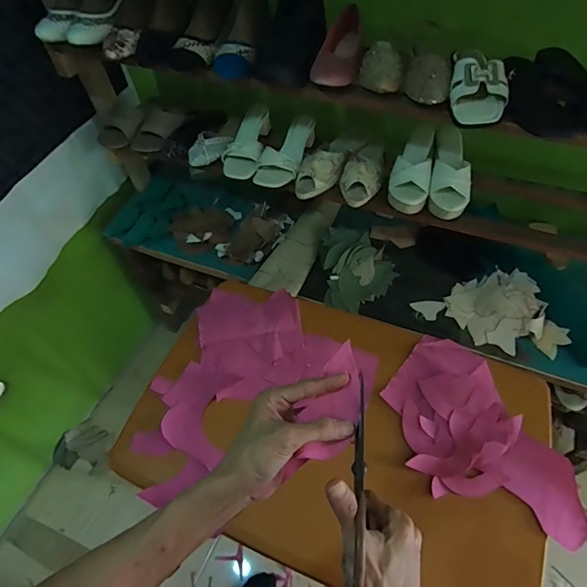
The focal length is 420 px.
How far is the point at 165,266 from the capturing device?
137.7 cm

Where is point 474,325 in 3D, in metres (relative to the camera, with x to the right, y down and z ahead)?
(0.430, 0.077, 0.990)

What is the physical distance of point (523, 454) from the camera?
72.5cm

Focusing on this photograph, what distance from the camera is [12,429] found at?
4.056 ft

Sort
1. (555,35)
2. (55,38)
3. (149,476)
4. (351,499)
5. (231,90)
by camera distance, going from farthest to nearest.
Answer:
(231,90), (555,35), (55,38), (149,476), (351,499)

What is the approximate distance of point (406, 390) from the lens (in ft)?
2.62

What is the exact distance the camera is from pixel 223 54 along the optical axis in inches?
30.48

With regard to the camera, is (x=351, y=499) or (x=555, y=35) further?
(x=555, y=35)

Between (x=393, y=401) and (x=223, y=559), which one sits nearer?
(x=393, y=401)

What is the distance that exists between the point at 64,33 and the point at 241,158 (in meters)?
0.41

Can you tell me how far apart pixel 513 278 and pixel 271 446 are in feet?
2.71

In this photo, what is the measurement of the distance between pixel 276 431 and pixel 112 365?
130.0cm

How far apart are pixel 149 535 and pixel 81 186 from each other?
3.436 feet

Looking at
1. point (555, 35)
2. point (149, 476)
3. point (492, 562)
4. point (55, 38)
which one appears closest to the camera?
point (492, 562)

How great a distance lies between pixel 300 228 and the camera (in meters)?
1.10

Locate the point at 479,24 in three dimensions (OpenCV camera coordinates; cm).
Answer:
(38.4, -55.7, 86.1)

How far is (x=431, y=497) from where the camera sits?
0.70 metres

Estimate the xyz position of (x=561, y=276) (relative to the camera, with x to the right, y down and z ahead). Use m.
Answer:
(0.669, -0.042, 1.037)

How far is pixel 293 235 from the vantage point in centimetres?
110.4

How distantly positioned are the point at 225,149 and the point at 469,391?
756 mm

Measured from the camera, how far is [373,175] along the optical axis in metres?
0.89

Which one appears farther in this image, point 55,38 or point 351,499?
point 55,38

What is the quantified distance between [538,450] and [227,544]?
97.9 cm
